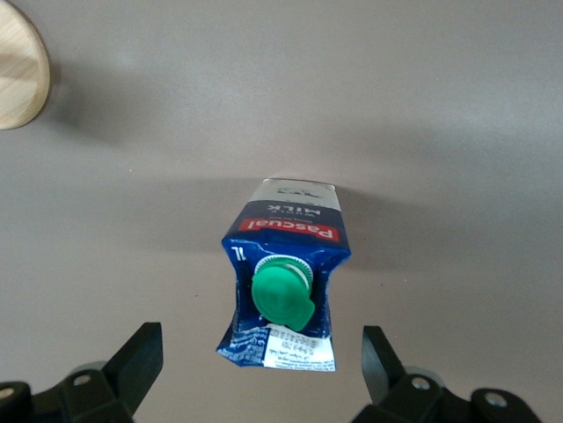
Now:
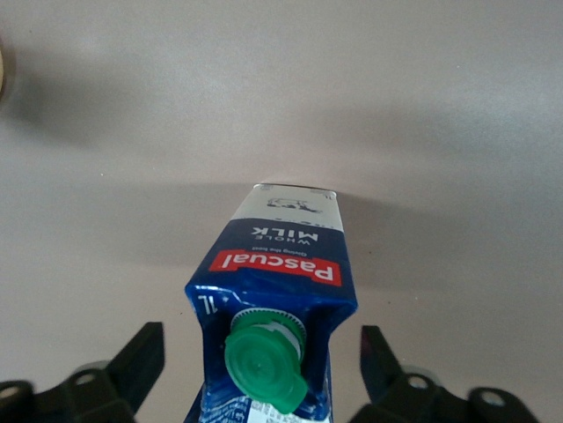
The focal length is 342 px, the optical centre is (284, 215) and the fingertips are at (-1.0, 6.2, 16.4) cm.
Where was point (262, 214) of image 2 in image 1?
[274, 197]
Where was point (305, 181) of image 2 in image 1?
[308, 176]
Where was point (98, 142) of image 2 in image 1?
[128, 142]
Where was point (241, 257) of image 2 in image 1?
[262, 222]
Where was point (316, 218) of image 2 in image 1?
[318, 201]
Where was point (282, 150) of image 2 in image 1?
[289, 149]
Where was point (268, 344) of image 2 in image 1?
[285, 278]
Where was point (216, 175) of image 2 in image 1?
[231, 171]
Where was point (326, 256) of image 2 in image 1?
[327, 224]
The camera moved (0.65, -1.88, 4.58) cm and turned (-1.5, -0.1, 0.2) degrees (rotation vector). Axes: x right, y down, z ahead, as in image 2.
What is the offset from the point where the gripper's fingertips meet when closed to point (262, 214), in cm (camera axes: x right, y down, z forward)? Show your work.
Same point in image 1: (274, 197)
Lens distortion: small
With the camera's turn undone = (274, 197) rotated by (1.5, 0.1, -0.2) degrees = (275, 188)
Shift in y = 188 - 214 = -26 px
Pixels from centre = 188 - 215 = -27 px
Depth = (focal length * move down - pixels from centre * move ahead) / shift = (342 * (-1.88) - (-27) * 4.58) / (-26) = (-642.96 - (-123.66)) / (-26) = -519.3 / (-26) = 20.0 cm
Right of the camera = (x - centre x) * depth / focal length = (262 - 284) * 20.0 / 342 = -1.3 cm
Down from the camera = (y - centre y) * depth / focal length = (214 - 215) * 20.0 / 342 = -0.1 cm
Offset = (right, down, depth) - fingertips = (-1.3, -0.1, 20.0) - (-1.0, 6.2, 16.4) = (-0.3, -6.3, 3.6) cm
Between the fingers? no
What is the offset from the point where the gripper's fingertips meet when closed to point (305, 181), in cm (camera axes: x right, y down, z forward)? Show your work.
Same point in image 1: (308, 176)
Lens distortion: small
With the camera's turn undone = (308, 176) rotated by (1.5, 0.1, -0.2) degrees = (309, 167)
Shift in y = 167 - 181 = -14 px
Pixels from centre = 167 - 215 = -48 px
Depth = (focal length * move down - pixels from centre * move ahead) / shift = (342 * (-1.88) - (-48) * 4.58) / (-14) = (-642.96 - (-219.84)) / (-14) = -423.12 / (-14) = 30.2 cm
Right of the camera = (x - centre x) * depth / focal length = (305 - 284) * 30.2 / 342 = 1.9 cm
Down from the camera = (y - centre y) * depth / focal length = (181 - 215) * 30.2 / 342 = -3.0 cm
Offset = (right, down, depth) - fingertips = (1.9, -3.0, 30.2) - (-1.0, 6.2, 16.4) = (2.9, -9.2, 13.8) cm
Between the fingers? no
